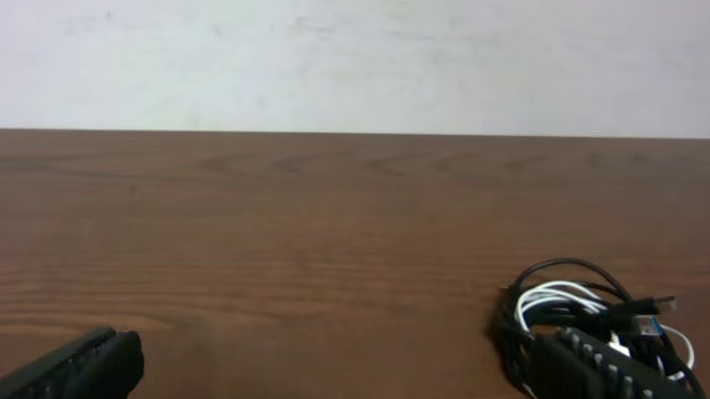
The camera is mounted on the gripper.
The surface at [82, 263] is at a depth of 34 centimetres.
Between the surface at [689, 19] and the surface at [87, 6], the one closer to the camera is the surface at [87, 6].
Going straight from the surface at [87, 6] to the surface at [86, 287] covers 34 centimetres.
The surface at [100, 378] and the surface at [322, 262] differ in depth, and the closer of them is the surface at [100, 378].
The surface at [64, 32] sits 48 centimetres from the camera.
